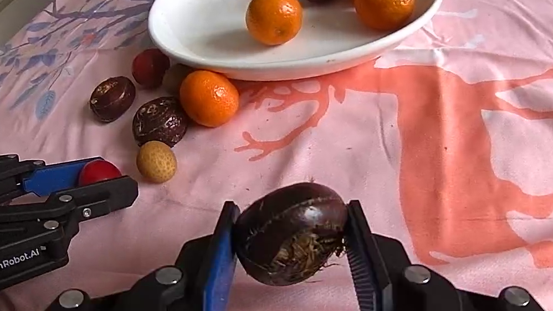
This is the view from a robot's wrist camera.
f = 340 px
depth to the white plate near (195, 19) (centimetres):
29.7
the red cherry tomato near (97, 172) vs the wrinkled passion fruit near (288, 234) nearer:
wrinkled passion fruit
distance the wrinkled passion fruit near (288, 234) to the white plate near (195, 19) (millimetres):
254
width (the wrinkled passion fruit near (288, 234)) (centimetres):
3.9
